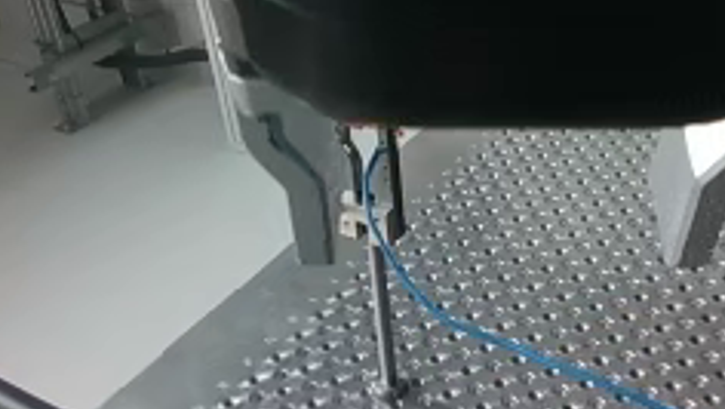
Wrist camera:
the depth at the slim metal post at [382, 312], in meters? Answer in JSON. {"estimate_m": 0.47}
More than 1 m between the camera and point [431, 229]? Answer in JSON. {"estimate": false}
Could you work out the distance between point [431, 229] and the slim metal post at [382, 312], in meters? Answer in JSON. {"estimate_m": 0.16}
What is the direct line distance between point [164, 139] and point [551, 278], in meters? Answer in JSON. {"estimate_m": 1.77}
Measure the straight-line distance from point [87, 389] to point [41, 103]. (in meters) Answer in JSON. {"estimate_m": 1.11}
